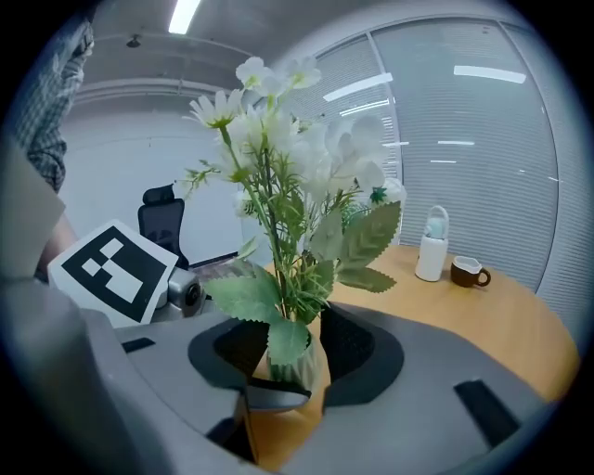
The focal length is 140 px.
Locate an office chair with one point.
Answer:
(161, 221)

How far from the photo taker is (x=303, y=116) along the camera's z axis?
1007mm

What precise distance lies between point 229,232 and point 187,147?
150.6 cm

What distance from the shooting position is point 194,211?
1.804 metres

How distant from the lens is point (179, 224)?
938 millimetres

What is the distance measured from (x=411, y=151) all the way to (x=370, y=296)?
81.8 centimetres

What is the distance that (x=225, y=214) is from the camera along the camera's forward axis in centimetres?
210.2

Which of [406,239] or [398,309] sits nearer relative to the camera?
[398,309]

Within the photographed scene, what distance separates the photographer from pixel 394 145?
639 millimetres

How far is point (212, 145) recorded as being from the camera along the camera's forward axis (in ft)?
5.890

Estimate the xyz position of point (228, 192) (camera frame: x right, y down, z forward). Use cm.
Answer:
(-109.3, -67.7, 206.6)

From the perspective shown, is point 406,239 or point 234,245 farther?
point 234,245

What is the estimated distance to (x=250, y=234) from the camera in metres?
2.037

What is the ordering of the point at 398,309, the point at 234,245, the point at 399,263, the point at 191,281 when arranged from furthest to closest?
the point at 234,245, the point at 399,263, the point at 398,309, the point at 191,281

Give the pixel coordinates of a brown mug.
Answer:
(467, 271)

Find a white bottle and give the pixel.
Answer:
(432, 243)

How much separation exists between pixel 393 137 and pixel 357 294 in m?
0.885

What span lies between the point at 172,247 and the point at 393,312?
1.103 metres

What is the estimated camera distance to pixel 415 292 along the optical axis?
11.33 inches

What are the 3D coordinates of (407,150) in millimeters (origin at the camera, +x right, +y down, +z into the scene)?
(624, -475, 600)
